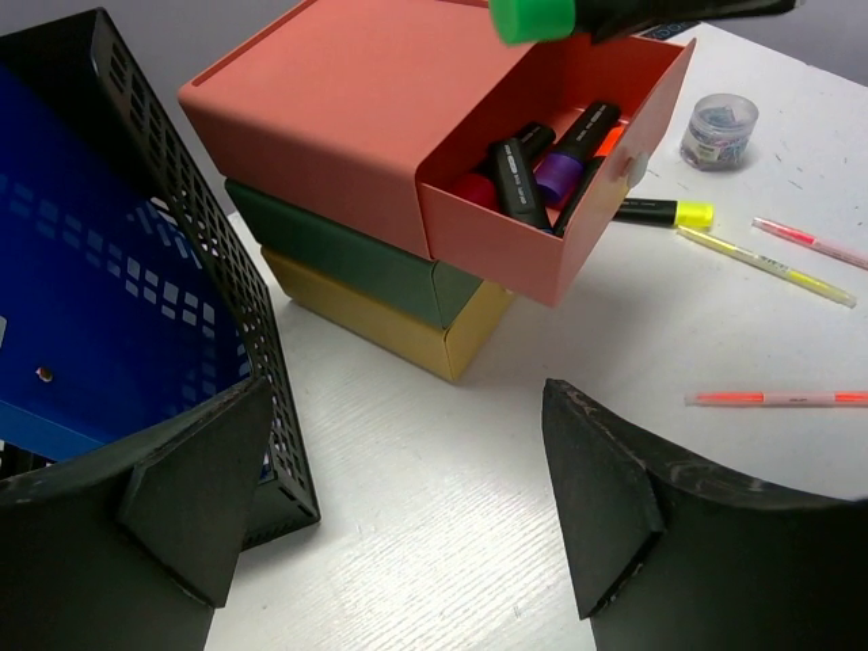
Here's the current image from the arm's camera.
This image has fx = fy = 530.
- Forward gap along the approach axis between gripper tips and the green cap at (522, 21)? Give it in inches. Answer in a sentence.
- In the gripper's forward direction, the gap from the tips to the green cap at (522, 21) measures 5.9 in.
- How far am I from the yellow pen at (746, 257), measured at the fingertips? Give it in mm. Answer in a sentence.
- Right now, the yellow pen at (746, 257) is 446 mm from the gripper tips.
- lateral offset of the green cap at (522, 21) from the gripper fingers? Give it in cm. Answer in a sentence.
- In the left-right direction, the green cap at (522, 21) is displaced from the claw by 4.4 cm to the right.
